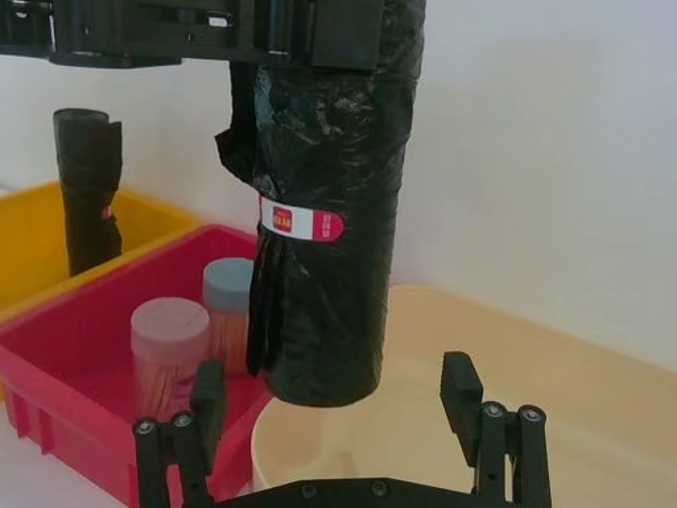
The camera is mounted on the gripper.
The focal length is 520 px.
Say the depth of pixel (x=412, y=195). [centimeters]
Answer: 39.1
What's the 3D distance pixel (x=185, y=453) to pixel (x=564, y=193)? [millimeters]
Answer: 287
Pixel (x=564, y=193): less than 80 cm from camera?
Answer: yes
